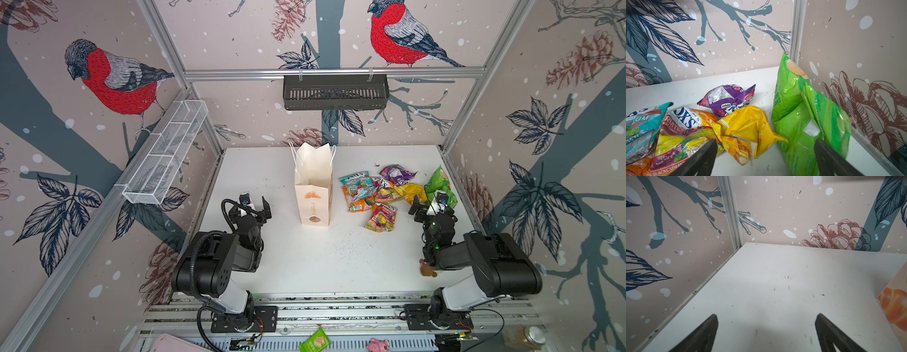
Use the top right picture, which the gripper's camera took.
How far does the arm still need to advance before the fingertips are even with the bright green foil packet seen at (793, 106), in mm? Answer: 81mm
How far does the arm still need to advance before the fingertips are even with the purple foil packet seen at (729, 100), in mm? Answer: 140mm
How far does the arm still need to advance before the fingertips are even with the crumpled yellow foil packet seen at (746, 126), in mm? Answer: 61mm
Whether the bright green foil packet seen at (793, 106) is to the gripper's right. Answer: Yes
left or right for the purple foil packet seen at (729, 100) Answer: Left
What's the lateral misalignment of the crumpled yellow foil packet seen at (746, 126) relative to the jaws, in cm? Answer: Left 3.3cm
